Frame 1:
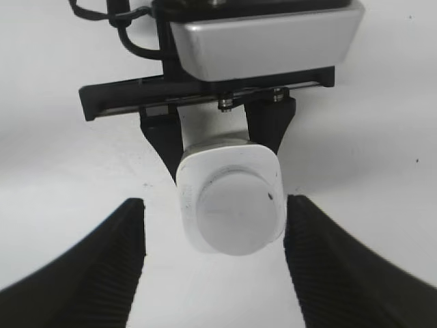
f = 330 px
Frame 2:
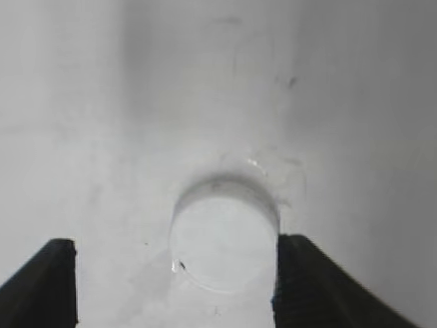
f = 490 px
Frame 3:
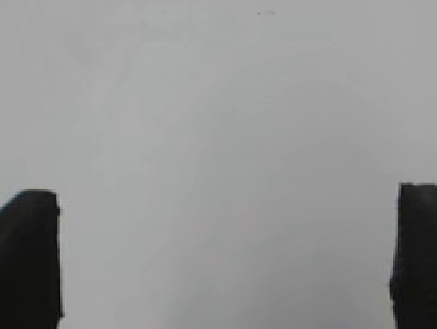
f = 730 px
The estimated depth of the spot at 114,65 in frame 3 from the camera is 41.8 centimeters.
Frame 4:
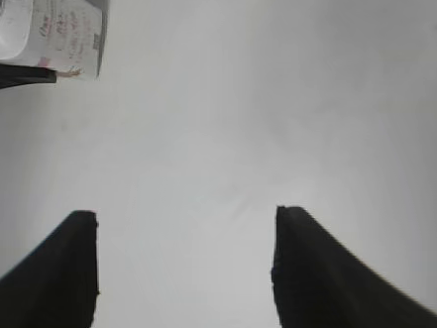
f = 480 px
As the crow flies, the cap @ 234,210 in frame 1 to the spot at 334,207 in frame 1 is 14.9 centimeters.
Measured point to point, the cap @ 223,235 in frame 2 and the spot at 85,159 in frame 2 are 5.5 centimeters apart.
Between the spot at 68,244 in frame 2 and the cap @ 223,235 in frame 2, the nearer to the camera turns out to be the spot at 68,244 in frame 2.
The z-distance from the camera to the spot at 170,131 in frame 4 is 34.0 centimeters.
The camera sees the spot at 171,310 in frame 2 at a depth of 18.9 centimeters.
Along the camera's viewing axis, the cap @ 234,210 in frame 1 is 14.7 centimeters out.
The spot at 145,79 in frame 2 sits 15.7 centimeters from the camera.
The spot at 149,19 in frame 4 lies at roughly 33.6 centimeters from the camera.
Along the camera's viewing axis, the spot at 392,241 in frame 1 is 26.8 centimeters out.
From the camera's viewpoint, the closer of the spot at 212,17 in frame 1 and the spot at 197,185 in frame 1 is the spot at 212,17 in frame 1.
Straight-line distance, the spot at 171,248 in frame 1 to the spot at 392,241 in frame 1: 17.7 centimeters.
